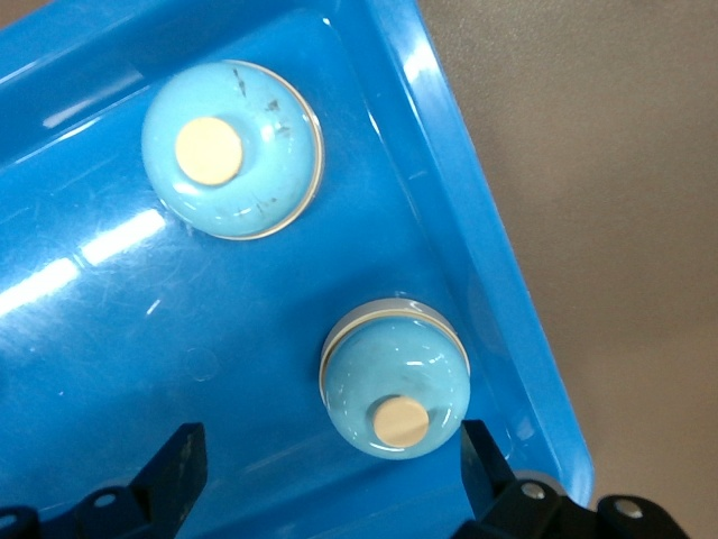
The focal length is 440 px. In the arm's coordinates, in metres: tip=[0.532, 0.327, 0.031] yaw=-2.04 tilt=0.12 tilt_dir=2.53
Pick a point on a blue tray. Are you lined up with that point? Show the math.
Blue tray: at (140, 337)
Where the gripper would land: (333, 425)
Gap right in the picture ~ -0.086 m
Gap up in the picture ~ 0.025 m
Picture right, in the arm's axes = (cos(yaw), sin(yaw)) = (cos(-2.04), sin(-2.04)) = (-0.452, -0.892)
Picture up, in the arm's axes = (-sin(yaw), cos(yaw)) = (0.892, -0.452)
Move = gap right * picture right + gap up * picture up = -0.086 * (-0.452, -0.892) + 0.025 * (0.892, -0.452) = (0.061, 0.065) m
New position = tip + move = (0.532, 0.327) + (0.061, 0.065) = (0.593, 0.392) m
Distance to move = sqrt(0.061**2 + 0.065**2) = 0.089 m
Lined up (within 0.02 m)? 0.089 >= 0.02, so no
